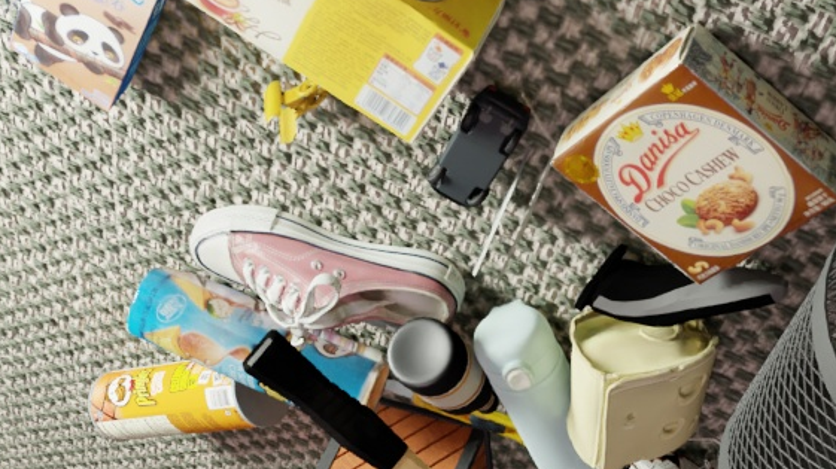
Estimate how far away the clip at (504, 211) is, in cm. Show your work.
Opposite edges: (548, 155), (474, 278)
Physical size across the view: about 10.5 cm
Size in pixels = sqrt((548 - 474)^2 + (278 - 155)^2) = 144 px
Focal length: about 1370 px
Distance from the camera = focal length * physical size / size in pixels = 1370 * 10.5 / 144 = 99.9 cm
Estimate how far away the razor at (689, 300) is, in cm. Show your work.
Opposite edges: (598, 267), (781, 300)
Physical size across the view: about 13.7 cm
Size in pixels = sqrt((781 - 598)^2 + (300 - 267)^2) = 186 px
Distance from the camera = focal length * physical size / size in pixels = 1370 * 13.7 / 186 = 100.9 cm
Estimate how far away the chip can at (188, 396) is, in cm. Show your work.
Opposite edges: (91, 418), (283, 401)
Physical size across the view: about 19.1 cm
Size in pixels = sqrt((283 - 91)^2 + (418 - 401)^2) = 193 px
Distance from the camera = focal length * physical size / size in pixels = 1370 * 19.1 / 193 = 135.6 cm
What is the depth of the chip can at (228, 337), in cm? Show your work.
Opposite edges: (136, 291), (380, 395)
Physical size across the view: about 23.9 cm
Size in pixels = sqrt((380 - 136)^2 + (395 - 291)^2) = 265 px
Distance from the camera = focal length * physical size / size in pixels = 1370 * 23.9 / 265 = 123.6 cm
